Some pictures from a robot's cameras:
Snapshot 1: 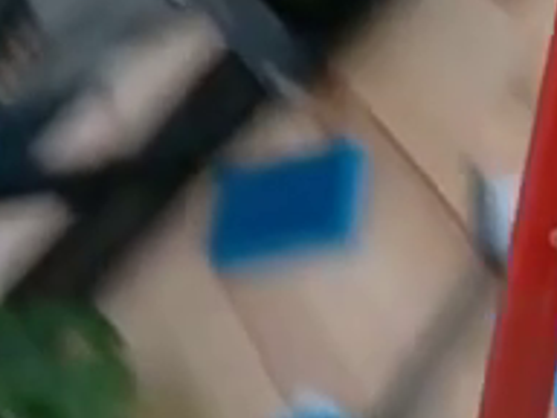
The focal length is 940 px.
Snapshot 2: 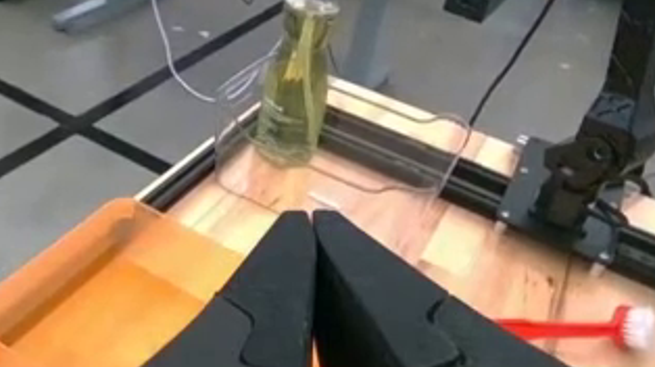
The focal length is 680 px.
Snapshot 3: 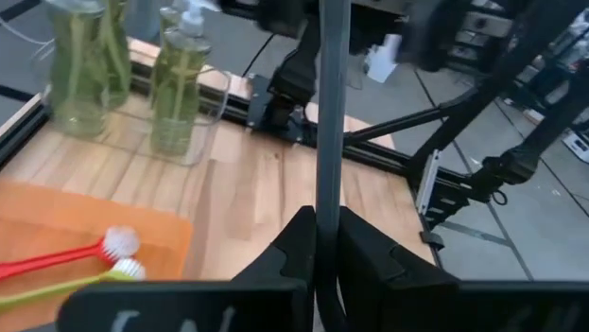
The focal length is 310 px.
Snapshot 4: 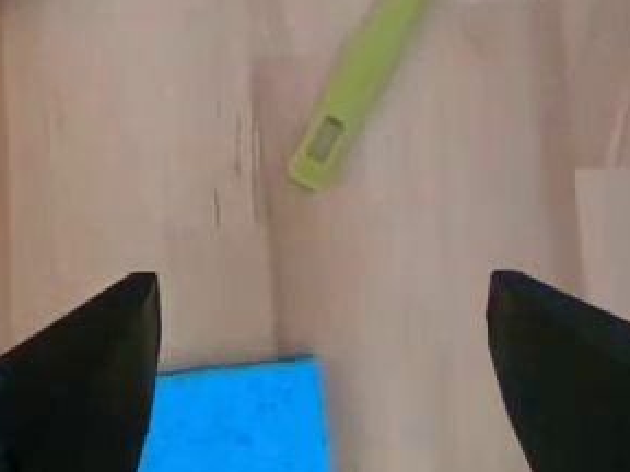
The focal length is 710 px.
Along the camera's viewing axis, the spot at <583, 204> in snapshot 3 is 336.1 centimetres out.
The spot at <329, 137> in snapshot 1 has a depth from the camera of 58.0 centimetres.
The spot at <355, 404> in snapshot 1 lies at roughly 47.3 centimetres from the camera.
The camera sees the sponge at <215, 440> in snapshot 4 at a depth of 29.6 centimetres.
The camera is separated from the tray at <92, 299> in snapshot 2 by 58.7 centimetres.
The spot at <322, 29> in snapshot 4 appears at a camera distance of 31.0 centimetres.
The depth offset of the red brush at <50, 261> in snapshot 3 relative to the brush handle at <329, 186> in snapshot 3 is 24.5 centimetres.
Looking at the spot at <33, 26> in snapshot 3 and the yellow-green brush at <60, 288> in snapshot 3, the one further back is the spot at <33, 26> in snapshot 3.
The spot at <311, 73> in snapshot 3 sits 56.5 centimetres from the camera.
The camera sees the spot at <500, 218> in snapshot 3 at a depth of 246.0 centimetres.
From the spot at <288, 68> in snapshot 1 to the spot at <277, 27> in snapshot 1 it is 2.6 centimetres.
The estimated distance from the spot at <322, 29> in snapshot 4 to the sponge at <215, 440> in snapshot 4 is 18.2 centimetres.
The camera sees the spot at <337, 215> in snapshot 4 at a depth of 31.3 centimetres.
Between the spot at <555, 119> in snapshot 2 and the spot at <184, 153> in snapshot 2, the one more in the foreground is the spot at <184, 153> in snapshot 2.
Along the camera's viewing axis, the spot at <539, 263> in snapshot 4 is 32.1 centimetres out.
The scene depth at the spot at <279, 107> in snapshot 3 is 63.0 centimetres.
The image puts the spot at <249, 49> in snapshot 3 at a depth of 273.3 centimetres.
